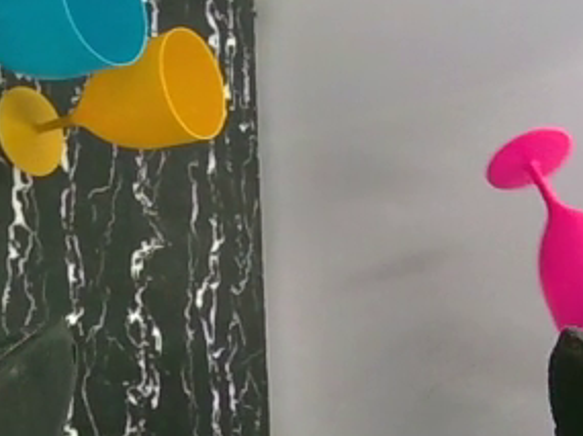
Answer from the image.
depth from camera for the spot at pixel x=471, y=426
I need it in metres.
0.873 m
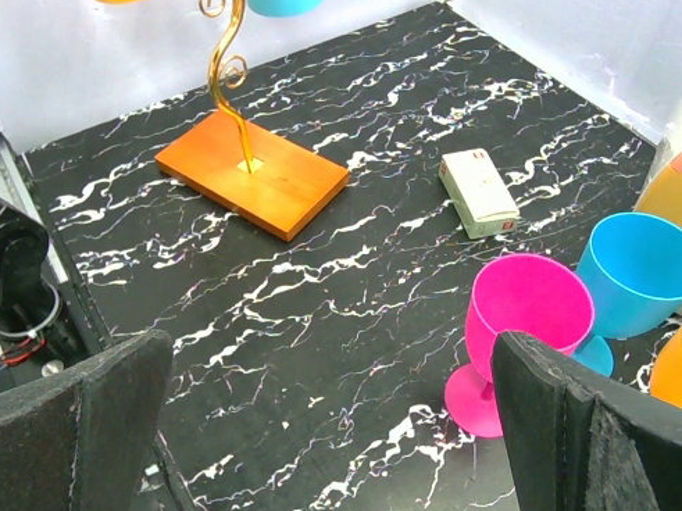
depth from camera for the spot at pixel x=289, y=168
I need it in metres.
0.665 m
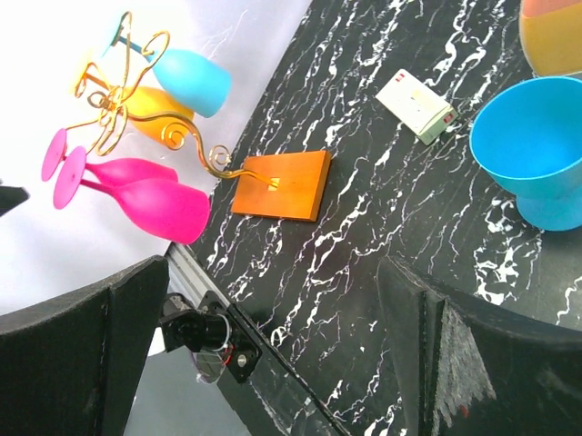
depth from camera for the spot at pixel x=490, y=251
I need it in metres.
0.405 m
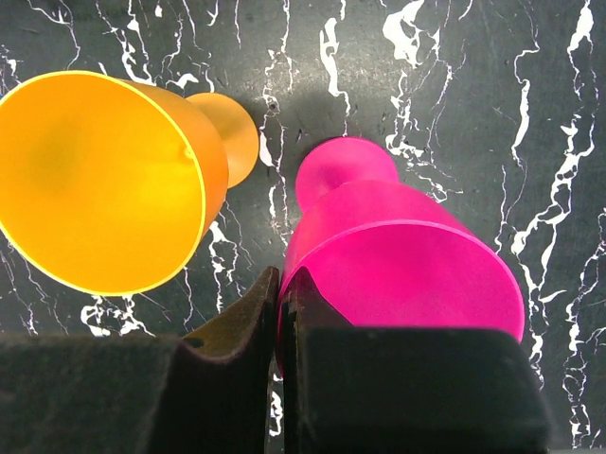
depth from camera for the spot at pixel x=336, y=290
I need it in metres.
0.173 m
